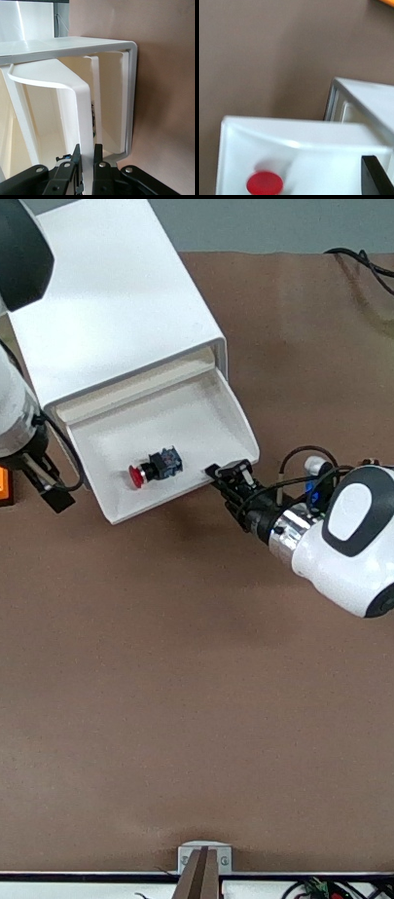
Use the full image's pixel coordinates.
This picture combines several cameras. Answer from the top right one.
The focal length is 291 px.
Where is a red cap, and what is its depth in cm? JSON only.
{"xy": [263, 184], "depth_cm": 29.9}
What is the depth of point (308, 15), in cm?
44.8
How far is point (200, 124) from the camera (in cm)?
46.5
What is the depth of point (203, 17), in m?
0.43
